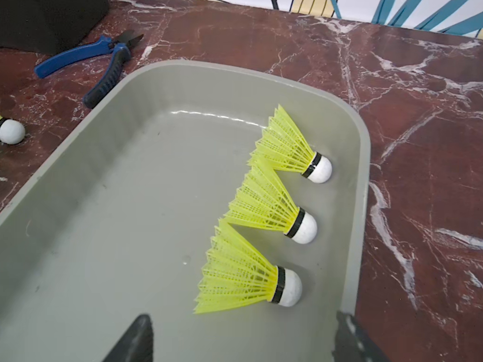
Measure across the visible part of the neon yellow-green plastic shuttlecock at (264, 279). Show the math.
Real span ≈ 7.7 cm
Opposite edges: (204, 265), (301, 288)
Span in the image = √((301 - 204)² + (288 - 265)²) = 100 px
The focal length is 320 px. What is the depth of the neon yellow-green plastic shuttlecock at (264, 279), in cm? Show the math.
Depth = focal length · real span / span in the image = 320 · 7.7 / 100 = 24.6 cm
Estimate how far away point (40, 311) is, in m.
0.254
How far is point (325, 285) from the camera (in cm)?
25.2
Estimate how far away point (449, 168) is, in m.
0.331
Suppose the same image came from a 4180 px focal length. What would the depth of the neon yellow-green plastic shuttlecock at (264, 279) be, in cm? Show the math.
Depth = focal length · real span / span in the image = 4180 · 7.7 / 100 = 321.9 cm
